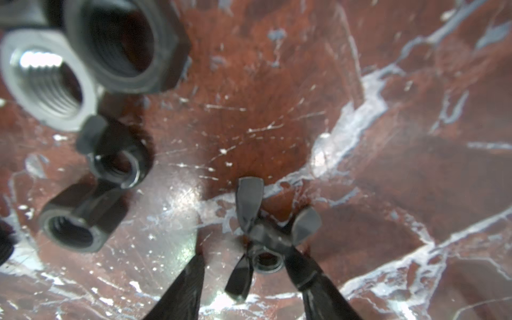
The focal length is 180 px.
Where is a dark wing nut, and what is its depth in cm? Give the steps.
Location: (105, 139)
Opposite edges: (84, 123), (139, 182)
Apparent span = √((139 − 84)² + (182 − 123)²) = 81 px
Actual span ≈ 2.5 cm
Distance from the camera = focal length × actual span ÷ apparent span = 180 × 2.5 ÷ 81 = 5.6 cm
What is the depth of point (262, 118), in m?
0.063
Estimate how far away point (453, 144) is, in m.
0.066
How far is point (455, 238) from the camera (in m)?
0.086
